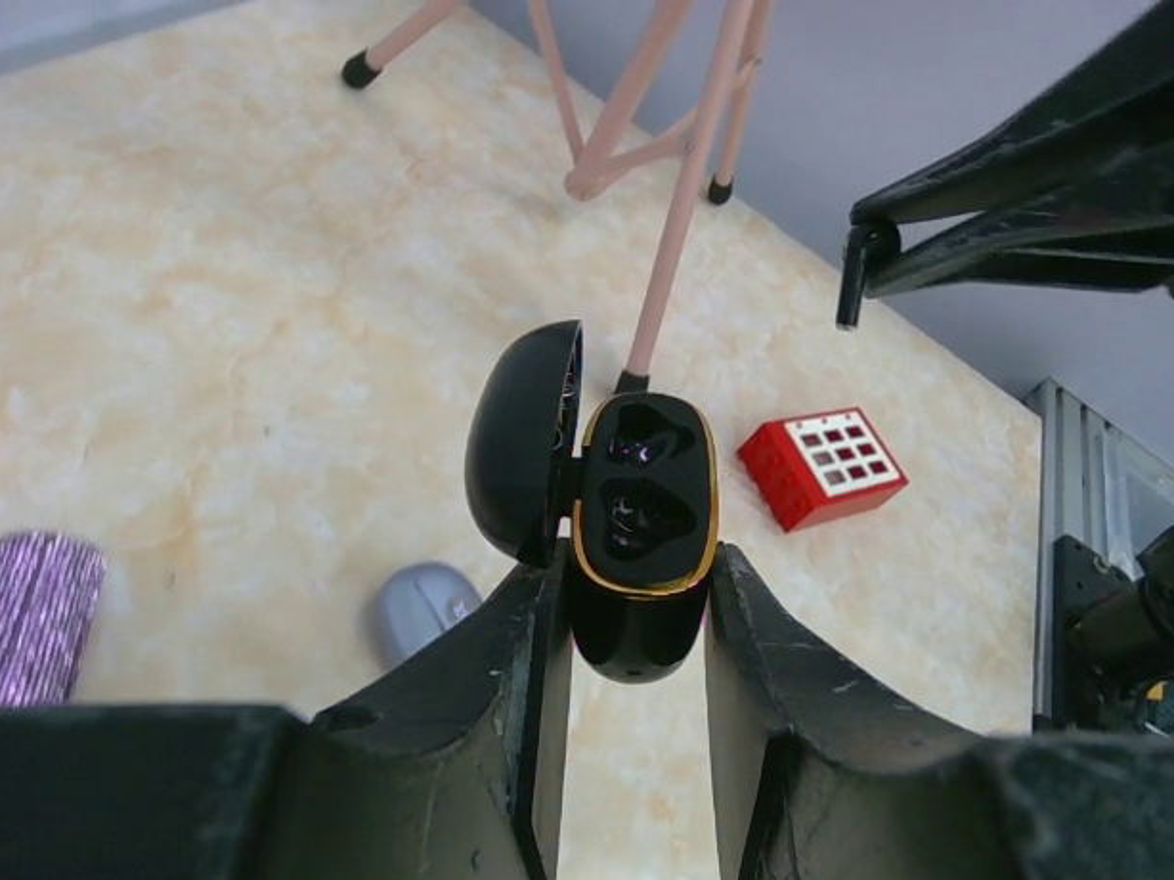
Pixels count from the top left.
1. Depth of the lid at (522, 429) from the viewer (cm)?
12.4cm.
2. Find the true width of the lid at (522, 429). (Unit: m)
0.016m.
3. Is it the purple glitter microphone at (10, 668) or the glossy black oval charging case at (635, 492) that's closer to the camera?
The glossy black oval charging case.
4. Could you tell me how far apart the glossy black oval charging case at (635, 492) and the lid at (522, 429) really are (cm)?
2.0cm.
